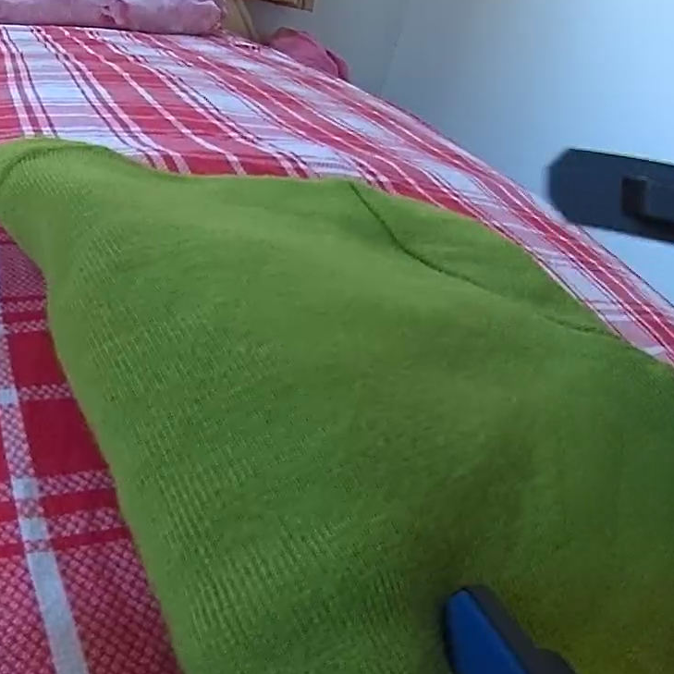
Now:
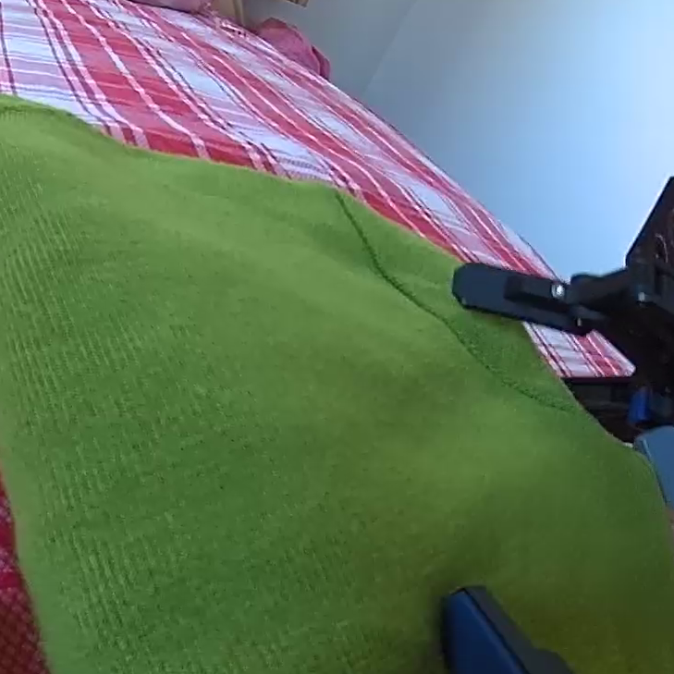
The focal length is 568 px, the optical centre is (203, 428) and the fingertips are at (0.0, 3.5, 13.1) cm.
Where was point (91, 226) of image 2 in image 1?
[137, 236]
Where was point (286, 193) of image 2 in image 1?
[309, 193]
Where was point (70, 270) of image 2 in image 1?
[127, 275]
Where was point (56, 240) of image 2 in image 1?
[111, 253]
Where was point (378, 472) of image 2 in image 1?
[410, 424]
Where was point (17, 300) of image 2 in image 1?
[89, 307]
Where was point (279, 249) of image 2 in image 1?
[310, 238]
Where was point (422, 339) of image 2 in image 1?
[446, 298]
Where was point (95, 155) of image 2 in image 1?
[139, 180]
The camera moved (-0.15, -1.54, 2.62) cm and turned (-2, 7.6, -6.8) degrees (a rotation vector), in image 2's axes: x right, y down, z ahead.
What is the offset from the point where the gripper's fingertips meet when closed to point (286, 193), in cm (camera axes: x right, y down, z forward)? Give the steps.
Match in image 1: (309, 193)
Lens distortion: too large to triangulate
Depth by eye ≈ 21.4 cm
Right of the camera ≈ 3.3 cm
Down from the camera ≈ -9.5 cm
Offset = (right, down, depth) − fingertips = (3.3, -9.5, 21.4) − (0.0, 3.5, 13.1) = (3.3, -13.0, 8.3) cm
Is that point where the fingertips would close? no
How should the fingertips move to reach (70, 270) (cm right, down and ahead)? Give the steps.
Match in image 1: (127, 275)
Lens distortion: small
With the camera's turn undone = (127, 275) rotated by (2, -7.6, 6.8) degrees = (68, 237)
Shift in y = 237 − 270 = -33 px
Pixels from centre = 237 − 428 = -191 px
Depth = (focal length × move down − pixels from centre × move ahead) ÷ shift = (568 × (-1.54) − (-191) × 2.62) ÷ (-33) = (-874.72 − (-500.42)) ÷ (-33) = -374.3 ÷ (-33) = 11.3 cm
Right of the camera ≈ -2.8 cm
Down from the camera ≈ -3.3 cm
Offset = (right, down, depth) − fingertips = (-2.8, -3.3, 11.3) − (0.0, 3.5, 13.1) = (-2.8, -6.8, -1.8) cm
Is that point where the fingertips would close? no
